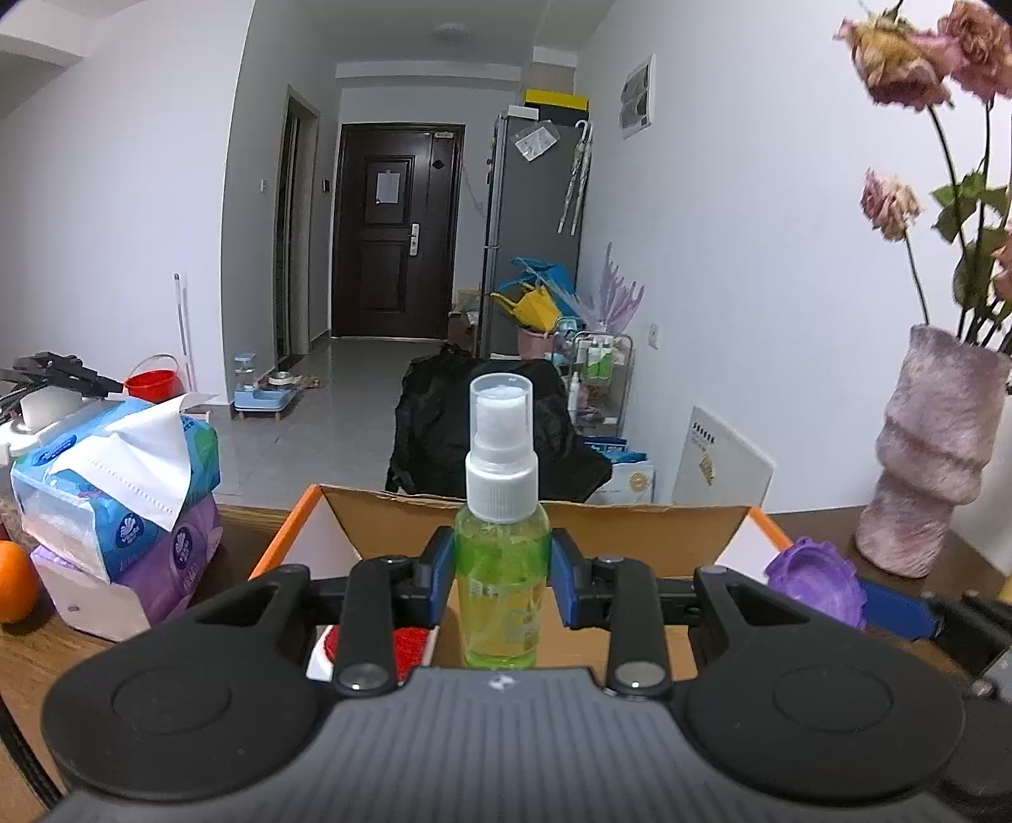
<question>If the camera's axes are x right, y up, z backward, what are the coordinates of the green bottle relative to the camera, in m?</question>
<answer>-0.001, -0.032, -0.134</answer>
